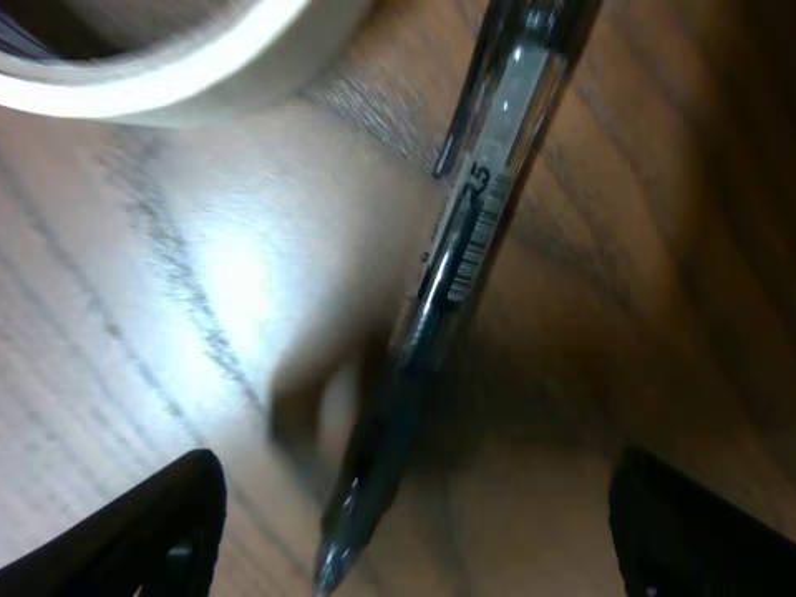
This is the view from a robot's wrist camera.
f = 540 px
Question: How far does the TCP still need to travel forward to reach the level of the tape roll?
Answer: 0.010 meters

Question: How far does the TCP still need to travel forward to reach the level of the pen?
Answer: 0.028 meters

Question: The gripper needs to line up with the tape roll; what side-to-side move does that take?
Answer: Left 0.052 meters

